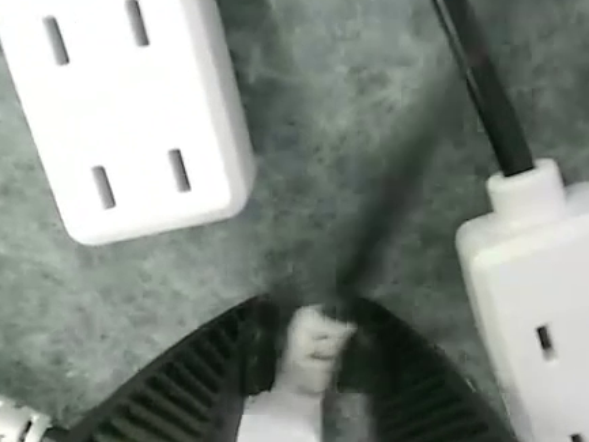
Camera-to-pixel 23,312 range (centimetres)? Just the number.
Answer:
13.3
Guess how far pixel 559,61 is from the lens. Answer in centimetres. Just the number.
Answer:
10.6
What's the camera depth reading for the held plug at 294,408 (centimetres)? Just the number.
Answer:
12.1
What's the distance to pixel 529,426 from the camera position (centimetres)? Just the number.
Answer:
10.9
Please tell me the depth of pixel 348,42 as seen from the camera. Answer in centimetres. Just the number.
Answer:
10.8
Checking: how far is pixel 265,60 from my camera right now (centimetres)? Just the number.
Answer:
11.1
